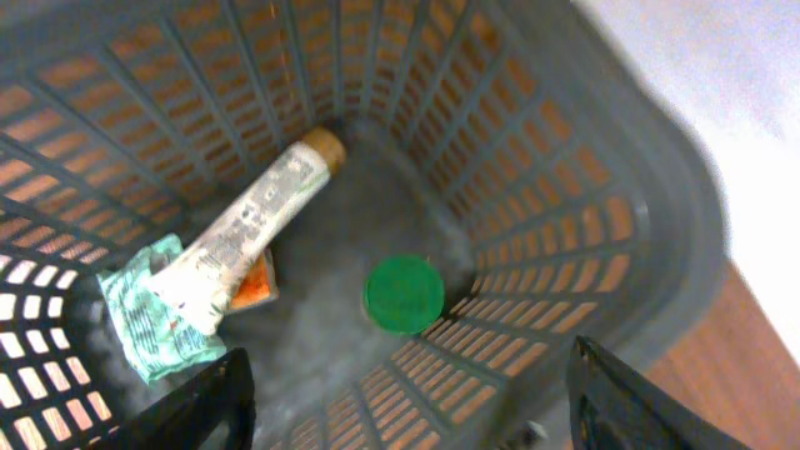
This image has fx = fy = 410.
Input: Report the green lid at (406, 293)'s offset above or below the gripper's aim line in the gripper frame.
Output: down by 4.9 in
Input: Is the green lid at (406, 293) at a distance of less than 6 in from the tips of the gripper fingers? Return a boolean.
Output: false
